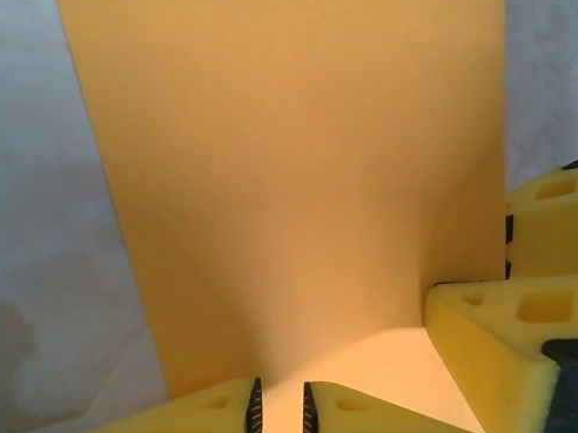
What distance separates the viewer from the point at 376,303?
0.384 ft

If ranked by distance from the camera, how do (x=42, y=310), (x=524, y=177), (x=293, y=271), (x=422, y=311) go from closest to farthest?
(x=42, y=310) < (x=293, y=271) < (x=422, y=311) < (x=524, y=177)

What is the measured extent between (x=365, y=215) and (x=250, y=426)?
0.179 feet

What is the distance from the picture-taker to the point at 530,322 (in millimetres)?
87

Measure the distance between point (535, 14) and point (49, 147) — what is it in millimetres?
144

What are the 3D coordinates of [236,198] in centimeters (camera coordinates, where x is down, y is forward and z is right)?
(-0.3, 9.1, -1.0)

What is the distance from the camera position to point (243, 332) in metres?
0.096

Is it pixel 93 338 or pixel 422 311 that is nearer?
pixel 93 338

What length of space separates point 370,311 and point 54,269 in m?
0.074

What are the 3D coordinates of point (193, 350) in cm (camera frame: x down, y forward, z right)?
(2.6, 9.0, -1.9)

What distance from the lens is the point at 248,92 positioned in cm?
8.9

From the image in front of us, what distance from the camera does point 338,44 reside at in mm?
99

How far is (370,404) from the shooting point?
7.8 cm

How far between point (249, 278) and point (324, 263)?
0.065 ft

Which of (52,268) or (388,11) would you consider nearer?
(52,268)

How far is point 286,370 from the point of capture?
0.342ft

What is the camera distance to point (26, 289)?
0.231ft
